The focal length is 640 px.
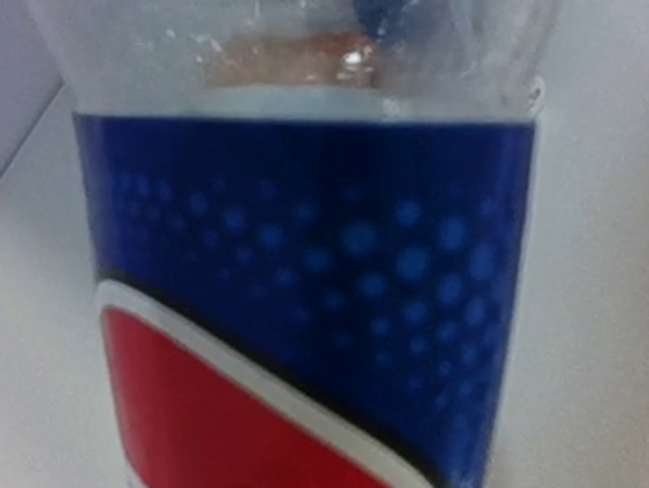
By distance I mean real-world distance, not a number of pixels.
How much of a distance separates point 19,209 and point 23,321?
145mm

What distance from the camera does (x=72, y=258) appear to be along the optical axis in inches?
17.43

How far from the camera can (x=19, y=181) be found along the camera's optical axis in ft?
1.885

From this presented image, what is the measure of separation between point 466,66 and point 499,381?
14.7 cm

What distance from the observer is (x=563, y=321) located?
8.75 inches

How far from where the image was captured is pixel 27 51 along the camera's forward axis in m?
0.602

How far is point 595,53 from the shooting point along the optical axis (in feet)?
0.873

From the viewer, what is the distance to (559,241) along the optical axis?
238mm

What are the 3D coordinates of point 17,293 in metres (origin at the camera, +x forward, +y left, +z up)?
(0.468, 0.243, -0.043)

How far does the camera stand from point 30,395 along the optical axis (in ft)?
1.294

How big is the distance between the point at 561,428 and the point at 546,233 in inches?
3.06

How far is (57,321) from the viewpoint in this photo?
41.5 centimetres

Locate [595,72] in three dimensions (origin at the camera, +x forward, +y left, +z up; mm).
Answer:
(262, -123, 75)

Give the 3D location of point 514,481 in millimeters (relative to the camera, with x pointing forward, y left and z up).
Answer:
(205, -66, -83)

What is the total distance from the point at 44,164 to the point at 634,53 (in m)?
0.505

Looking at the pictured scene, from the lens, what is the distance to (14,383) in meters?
0.412
